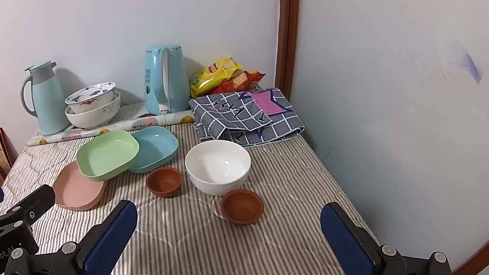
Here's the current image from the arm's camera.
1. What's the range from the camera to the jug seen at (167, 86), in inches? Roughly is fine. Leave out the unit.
23
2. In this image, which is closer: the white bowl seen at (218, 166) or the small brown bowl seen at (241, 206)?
small brown bowl
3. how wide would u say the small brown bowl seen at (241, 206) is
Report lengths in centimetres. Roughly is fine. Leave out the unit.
7
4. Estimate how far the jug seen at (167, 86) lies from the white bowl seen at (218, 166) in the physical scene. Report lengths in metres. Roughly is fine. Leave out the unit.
0.29
